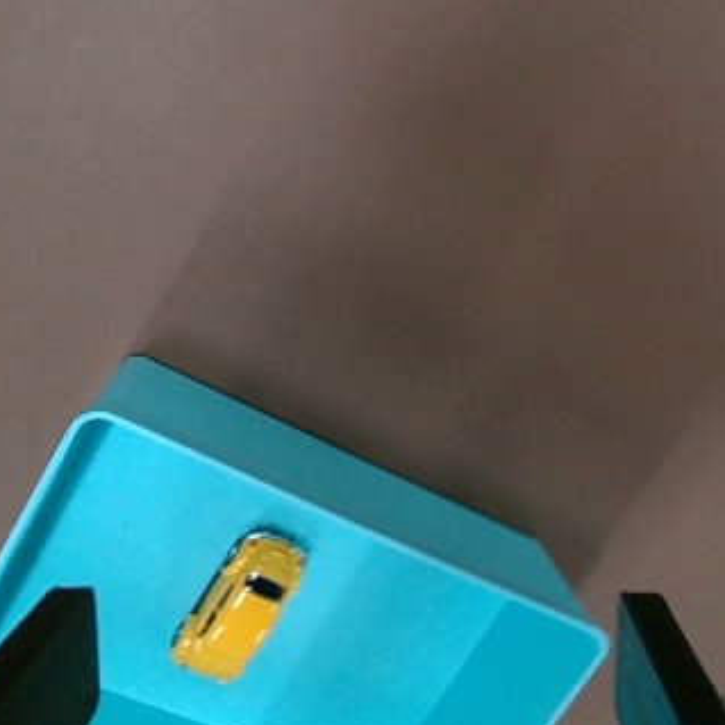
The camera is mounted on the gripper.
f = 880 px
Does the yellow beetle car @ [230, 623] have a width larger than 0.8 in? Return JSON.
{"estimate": true}
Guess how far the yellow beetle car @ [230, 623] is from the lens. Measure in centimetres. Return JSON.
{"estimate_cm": 53.3}
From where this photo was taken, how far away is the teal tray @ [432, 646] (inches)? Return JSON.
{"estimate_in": 23.8}
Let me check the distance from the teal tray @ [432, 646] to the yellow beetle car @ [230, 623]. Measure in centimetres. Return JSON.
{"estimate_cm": 15.1}
